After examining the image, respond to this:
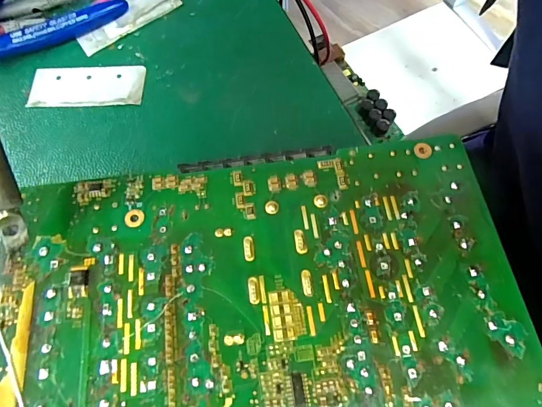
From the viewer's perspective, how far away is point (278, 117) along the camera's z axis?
210mm

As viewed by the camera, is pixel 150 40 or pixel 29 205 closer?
pixel 29 205

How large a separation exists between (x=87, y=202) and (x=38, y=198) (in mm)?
20

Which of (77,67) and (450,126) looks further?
(450,126)

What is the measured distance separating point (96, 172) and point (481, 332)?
196 millimetres

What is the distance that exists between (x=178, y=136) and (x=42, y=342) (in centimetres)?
12.1

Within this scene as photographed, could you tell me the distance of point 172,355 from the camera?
0.412 feet

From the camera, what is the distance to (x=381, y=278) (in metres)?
0.136

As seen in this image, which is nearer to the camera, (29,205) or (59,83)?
(29,205)

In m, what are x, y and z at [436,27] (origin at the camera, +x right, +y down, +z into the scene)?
(0.434, -0.461, 0.963)

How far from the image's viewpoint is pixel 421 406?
0.121 metres

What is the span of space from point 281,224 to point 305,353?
0.157 feet

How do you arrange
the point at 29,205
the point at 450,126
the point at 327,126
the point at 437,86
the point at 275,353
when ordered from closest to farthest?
the point at 275,353 < the point at 29,205 < the point at 327,126 < the point at 450,126 < the point at 437,86

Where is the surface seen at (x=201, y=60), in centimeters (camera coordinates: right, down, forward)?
(-4.2, -8.7, 22.3)

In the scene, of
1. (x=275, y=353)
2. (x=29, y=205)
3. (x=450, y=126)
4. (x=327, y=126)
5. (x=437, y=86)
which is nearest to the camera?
(x=275, y=353)

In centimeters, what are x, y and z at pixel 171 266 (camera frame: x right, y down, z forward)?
(-3.7, 2.4, 13.8)

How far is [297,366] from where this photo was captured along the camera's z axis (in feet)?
0.408

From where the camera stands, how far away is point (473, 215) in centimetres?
14.5

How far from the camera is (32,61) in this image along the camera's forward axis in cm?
22.8

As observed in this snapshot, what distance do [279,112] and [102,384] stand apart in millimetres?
155

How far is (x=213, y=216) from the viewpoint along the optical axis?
146mm

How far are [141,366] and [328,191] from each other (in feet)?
0.308

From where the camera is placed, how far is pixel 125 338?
0.128m
